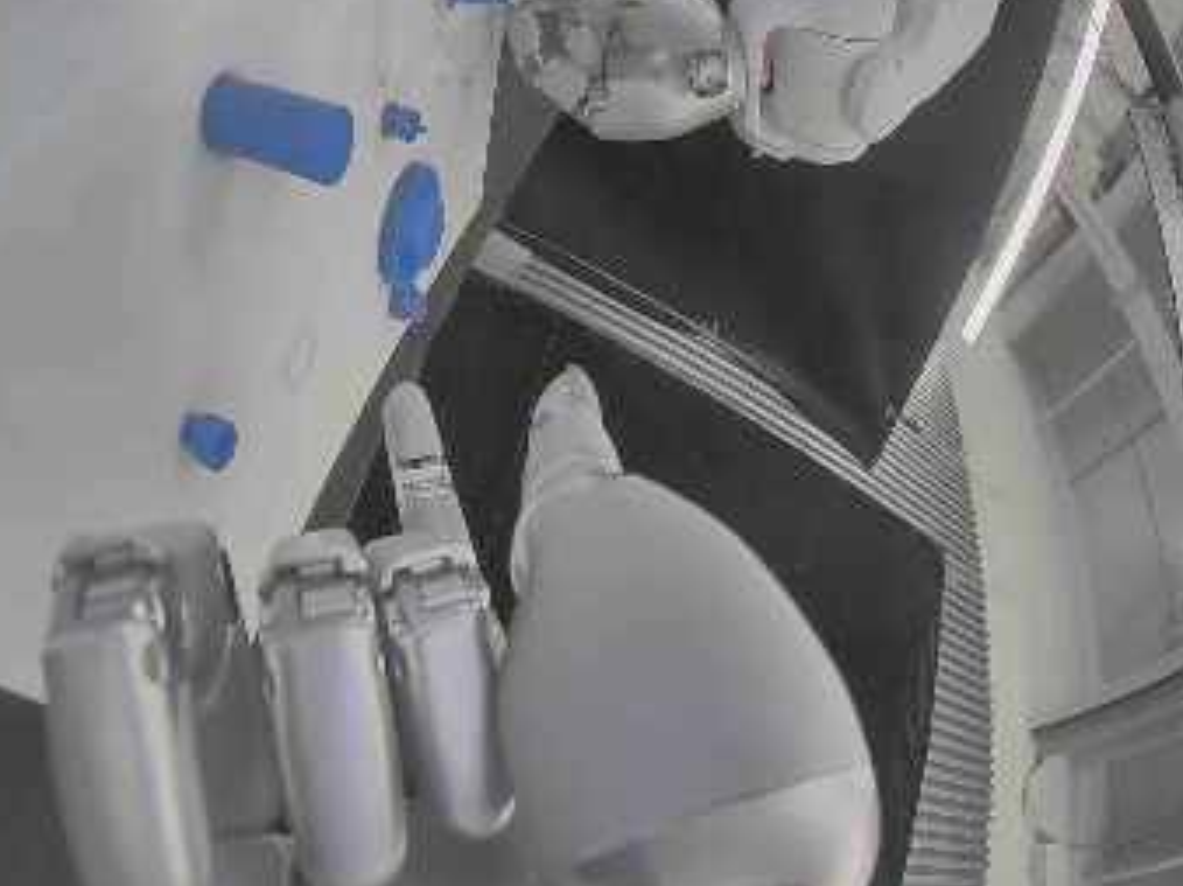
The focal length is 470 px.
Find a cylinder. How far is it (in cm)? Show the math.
Location: (306, 138)
Edges: (266, 164), (287, 93)
Span in pixels = √((287 − 266)² + (164 − 93)²) = 74 px
Actual span ≈ 1.5 cm
Distance from the camera = focal length × actual span ÷ span in pixels = 470 × 1.5 ÷ 74 = 9.5 cm
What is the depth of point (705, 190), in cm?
101.3
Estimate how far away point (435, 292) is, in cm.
39.1
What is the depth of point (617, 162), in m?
1.01
